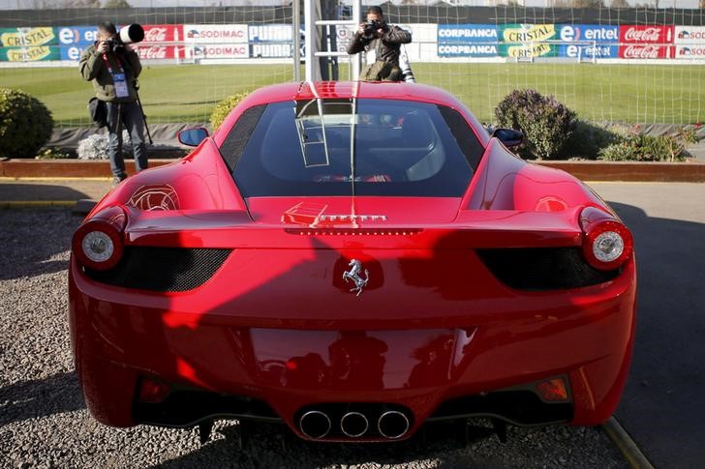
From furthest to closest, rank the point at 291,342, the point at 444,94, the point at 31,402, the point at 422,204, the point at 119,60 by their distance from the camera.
1. the point at 119,60
2. the point at 444,94
3. the point at 31,402
4. the point at 422,204
5. the point at 291,342

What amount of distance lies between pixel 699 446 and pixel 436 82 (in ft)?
57.1

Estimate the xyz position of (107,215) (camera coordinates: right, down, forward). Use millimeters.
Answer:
(-820, -65, 2527)

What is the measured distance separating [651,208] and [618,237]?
562 cm

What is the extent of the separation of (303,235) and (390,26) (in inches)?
312

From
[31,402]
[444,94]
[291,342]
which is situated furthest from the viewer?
[444,94]

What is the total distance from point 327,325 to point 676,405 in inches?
74.2

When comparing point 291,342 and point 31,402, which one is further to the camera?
point 31,402

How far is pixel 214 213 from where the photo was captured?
2.59 metres

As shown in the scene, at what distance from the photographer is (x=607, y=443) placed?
118 inches

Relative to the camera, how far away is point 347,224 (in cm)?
238

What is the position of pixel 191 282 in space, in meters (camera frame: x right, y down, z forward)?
(-0.51, 0.15, 2.37)

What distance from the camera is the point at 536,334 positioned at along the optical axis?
2.32 meters

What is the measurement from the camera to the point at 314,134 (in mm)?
3439

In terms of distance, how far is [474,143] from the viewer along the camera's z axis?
11.1ft

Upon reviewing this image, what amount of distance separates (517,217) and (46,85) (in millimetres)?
27537

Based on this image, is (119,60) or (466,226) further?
(119,60)

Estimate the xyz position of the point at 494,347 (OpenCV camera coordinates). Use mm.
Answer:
(432, 345, 2293)

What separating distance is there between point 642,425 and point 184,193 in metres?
2.09

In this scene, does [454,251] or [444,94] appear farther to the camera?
[444,94]

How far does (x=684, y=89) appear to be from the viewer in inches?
877

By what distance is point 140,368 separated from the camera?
2.39m

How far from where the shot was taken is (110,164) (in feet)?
28.6
